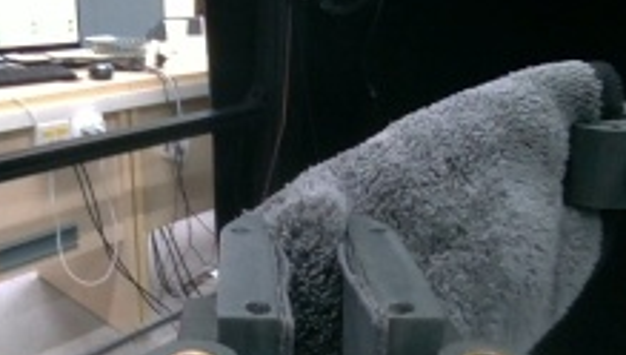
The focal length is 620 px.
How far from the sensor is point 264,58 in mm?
1422

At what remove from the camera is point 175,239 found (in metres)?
1.857

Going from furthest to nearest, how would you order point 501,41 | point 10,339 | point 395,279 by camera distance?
point 10,339
point 501,41
point 395,279

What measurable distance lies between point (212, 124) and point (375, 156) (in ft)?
3.889

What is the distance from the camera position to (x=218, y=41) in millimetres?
1407

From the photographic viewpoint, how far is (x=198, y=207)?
5.875 ft

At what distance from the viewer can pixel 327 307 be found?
3.90 inches

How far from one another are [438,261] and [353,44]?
131.7 cm

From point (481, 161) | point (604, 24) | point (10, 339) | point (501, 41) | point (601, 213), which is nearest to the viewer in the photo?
point (481, 161)

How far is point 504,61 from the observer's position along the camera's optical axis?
1.243 metres

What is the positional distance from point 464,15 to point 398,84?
7.97 inches

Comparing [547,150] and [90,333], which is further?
[90,333]

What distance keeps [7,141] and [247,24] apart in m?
0.585

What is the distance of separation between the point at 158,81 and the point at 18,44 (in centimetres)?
40.4

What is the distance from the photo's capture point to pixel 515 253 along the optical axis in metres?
0.168

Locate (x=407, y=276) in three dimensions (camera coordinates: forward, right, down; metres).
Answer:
(0.085, 0.013, 0.013)

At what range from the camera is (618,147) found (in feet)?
0.590

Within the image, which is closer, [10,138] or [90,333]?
[10,138]

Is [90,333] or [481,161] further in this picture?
[90,333]

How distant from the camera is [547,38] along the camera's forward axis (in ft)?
3.876

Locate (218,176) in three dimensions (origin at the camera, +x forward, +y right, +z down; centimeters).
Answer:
(154.8, -23.9, -0.2)

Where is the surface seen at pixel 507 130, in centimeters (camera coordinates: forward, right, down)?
(17.6, 5.2, -1.2)

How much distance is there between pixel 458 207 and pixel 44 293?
6.712 feet
